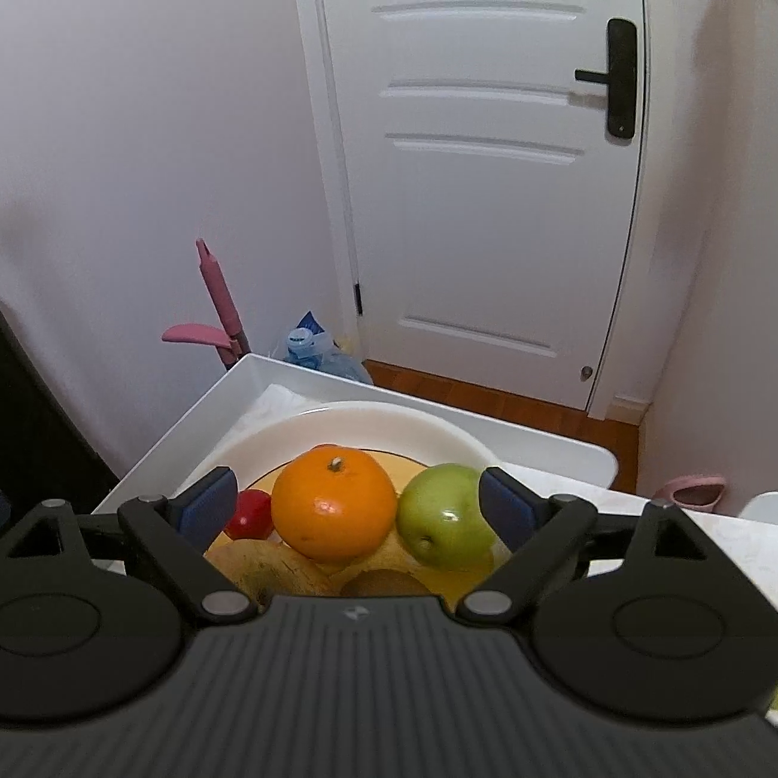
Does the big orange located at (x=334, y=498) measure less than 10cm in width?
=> yes
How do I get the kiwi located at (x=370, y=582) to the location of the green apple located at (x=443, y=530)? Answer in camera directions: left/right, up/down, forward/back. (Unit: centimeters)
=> 3.5cm to the right, 2.1cm up and 1.0cm forward
